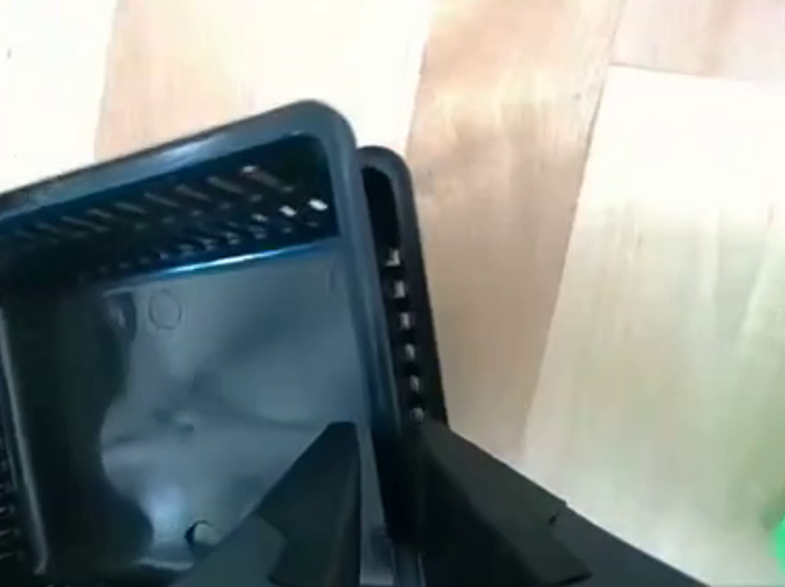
jaw alignment to the black basket at pixel (171,290) (centimeters; count right and up as positive): -5.0, +0.9
the black basket at pixel (171,290) forward distance from tips along the gripper's axis (centimeters): 7.1
